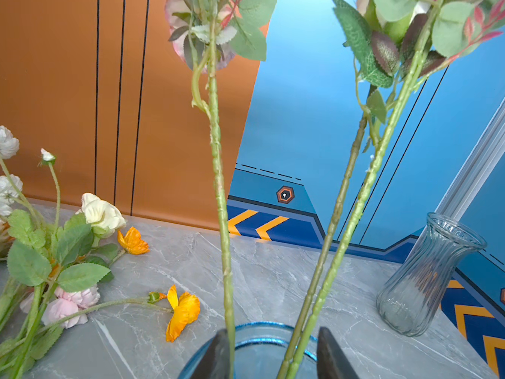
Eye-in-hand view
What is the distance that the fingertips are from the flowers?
roughly 16.6 inches
